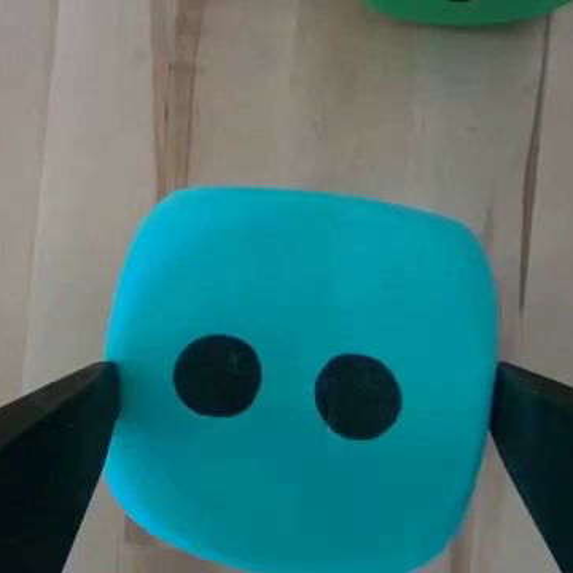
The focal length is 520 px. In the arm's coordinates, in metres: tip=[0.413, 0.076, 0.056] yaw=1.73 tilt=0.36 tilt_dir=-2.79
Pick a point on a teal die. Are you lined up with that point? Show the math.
Teal die: pixel (298, 374)
Spot straight below the gripper: (303, 381)
Gap right in the image ≈ -0.001 m
Gap up in the image ≈ 0.001 m
Image right, in the arm's axes = (cos(yaw), sin(yaw)) = (cos(1.73), sin(1.73)) = (-0.159, 0.987)
Image up, in the arm's axes = (-sin(yaw), cos(yaw)) = (-0.987, -0.159)
Move = gap right · image right + gap up · image up = -0.001 · (-0.159, 0.987) + 0.001 · (-0.987, -0.159) = (-0.001, -0.001) m
Target = tip + move = (0.413, 0.076) + (-0.001, -0.001) = (0.412, 0.075) m
Length of the move = √((-0.001)² + (-0.001)²) = 0.001 m
Lined up (within 0.02 m)? 0.001 < 0.02, so yes
